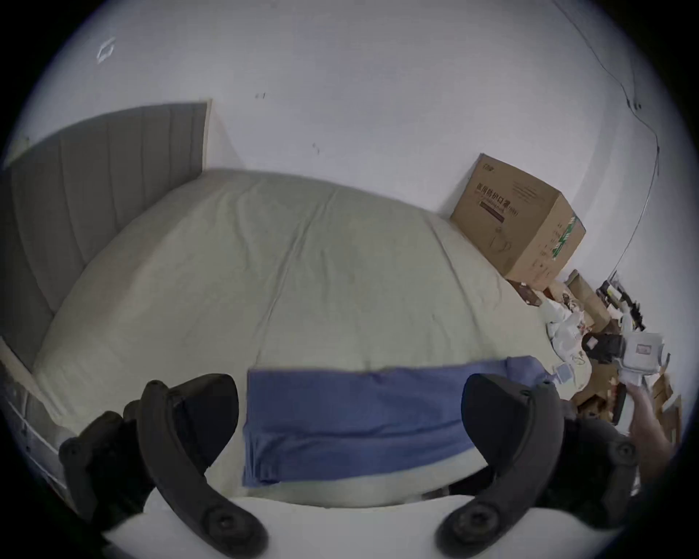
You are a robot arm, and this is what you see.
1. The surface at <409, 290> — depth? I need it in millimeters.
490 millimeters
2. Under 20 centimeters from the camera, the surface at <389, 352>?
no
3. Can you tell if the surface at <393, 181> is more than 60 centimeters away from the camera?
yes
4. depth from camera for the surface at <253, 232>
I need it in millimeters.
491 millimeters
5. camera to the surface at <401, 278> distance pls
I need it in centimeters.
52 centimeters
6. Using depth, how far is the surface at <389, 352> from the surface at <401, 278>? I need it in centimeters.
23 centimeters
